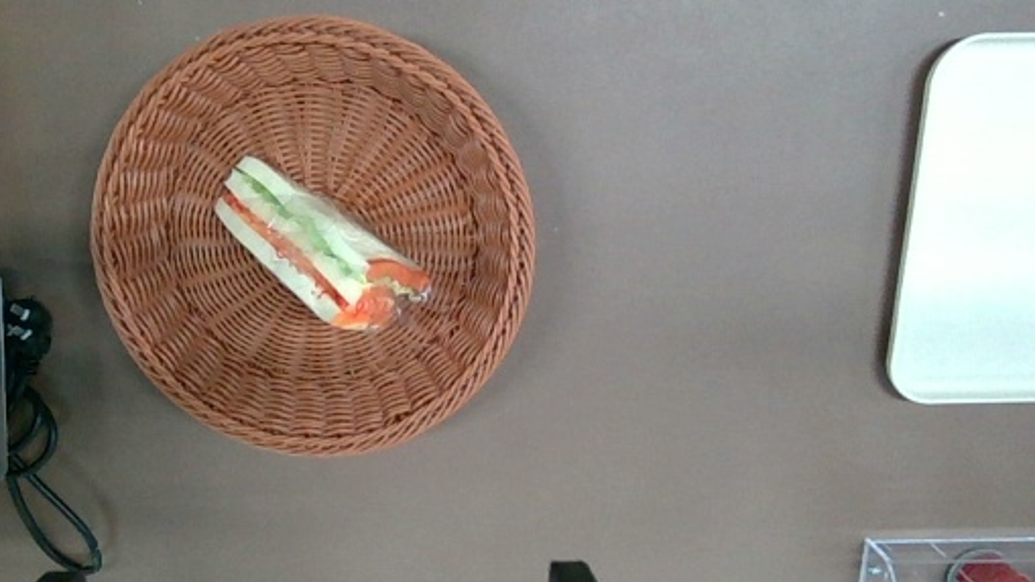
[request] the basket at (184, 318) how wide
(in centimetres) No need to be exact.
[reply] 29 centimetres
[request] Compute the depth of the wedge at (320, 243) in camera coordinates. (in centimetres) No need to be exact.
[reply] 47 centimetres
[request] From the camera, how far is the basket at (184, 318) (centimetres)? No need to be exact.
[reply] 57 centimetres
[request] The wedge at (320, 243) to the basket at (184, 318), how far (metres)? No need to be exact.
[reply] 0.15 metres
